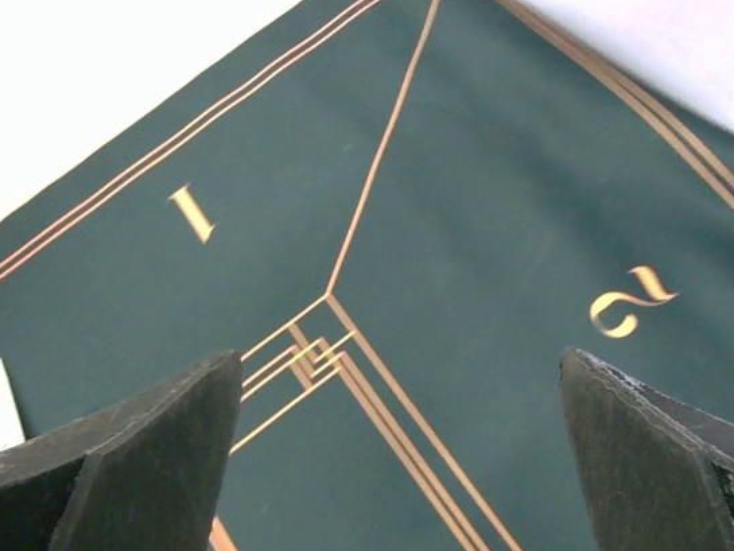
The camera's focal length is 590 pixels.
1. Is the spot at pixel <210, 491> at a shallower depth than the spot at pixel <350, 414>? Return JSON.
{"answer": true}
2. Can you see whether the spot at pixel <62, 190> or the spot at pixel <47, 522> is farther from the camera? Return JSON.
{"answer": "spot at pixel <62, 190>"}
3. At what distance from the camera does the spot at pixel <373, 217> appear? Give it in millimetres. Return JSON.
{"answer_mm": 352}
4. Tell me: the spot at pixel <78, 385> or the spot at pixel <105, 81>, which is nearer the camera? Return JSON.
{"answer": "spot at pixel <78, 385>"}
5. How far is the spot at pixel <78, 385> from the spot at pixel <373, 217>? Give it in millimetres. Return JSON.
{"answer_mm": 204}
